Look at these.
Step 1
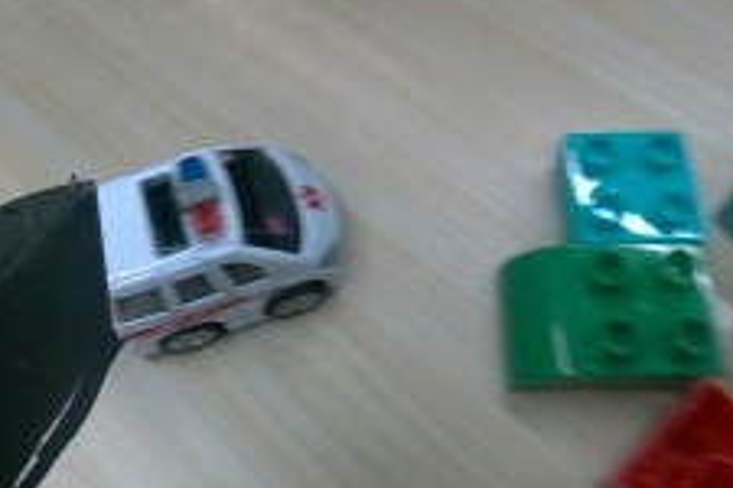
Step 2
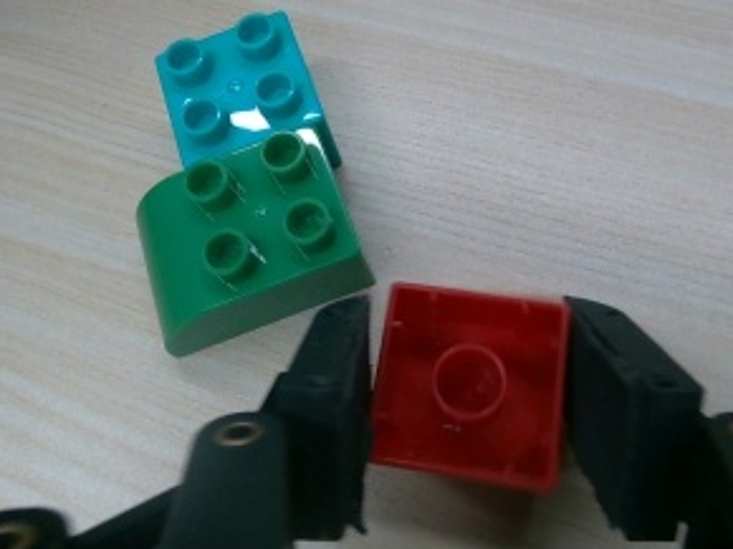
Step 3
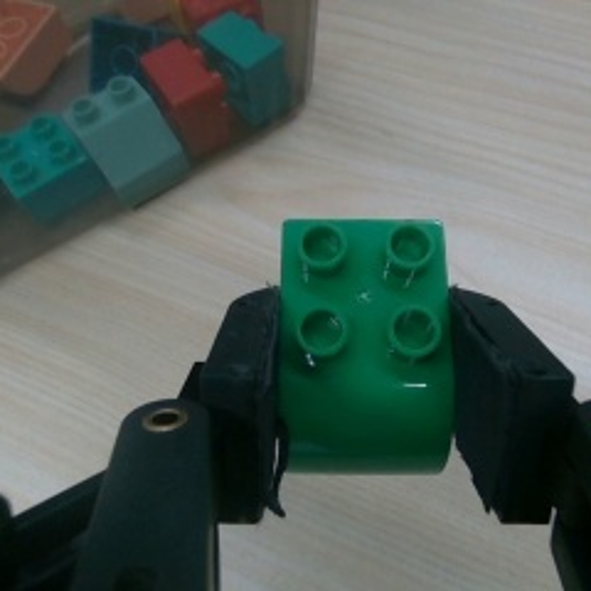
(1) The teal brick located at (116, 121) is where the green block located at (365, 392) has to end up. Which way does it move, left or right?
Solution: left
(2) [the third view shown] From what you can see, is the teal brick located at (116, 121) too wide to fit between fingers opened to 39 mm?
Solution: No
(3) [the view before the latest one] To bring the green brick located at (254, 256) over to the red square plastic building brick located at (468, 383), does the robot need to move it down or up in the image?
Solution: down
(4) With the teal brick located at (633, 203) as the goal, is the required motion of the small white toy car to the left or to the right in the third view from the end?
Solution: right
